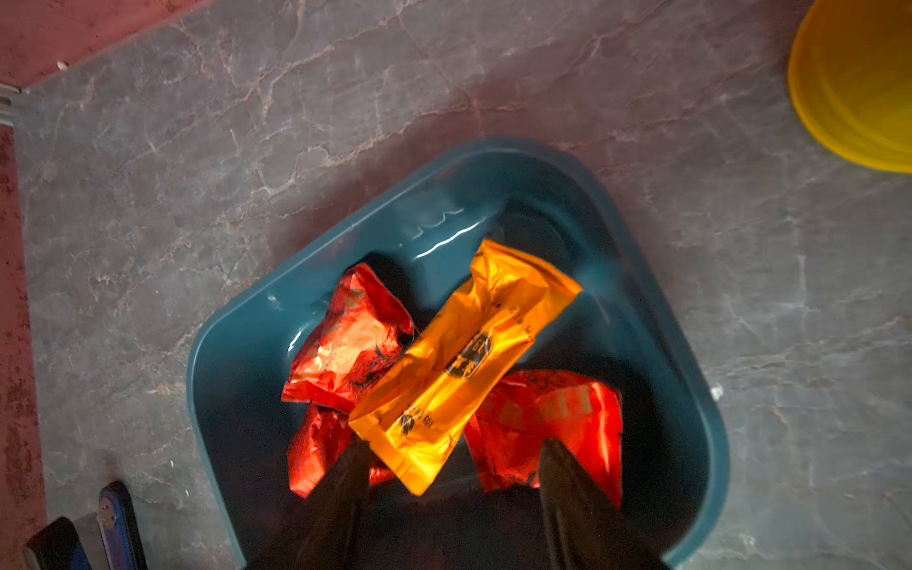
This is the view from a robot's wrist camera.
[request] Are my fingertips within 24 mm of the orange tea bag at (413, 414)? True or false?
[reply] False
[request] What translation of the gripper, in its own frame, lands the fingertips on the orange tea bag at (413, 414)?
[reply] 18 mm to the left, then 28 mm down, then 42 mm forward
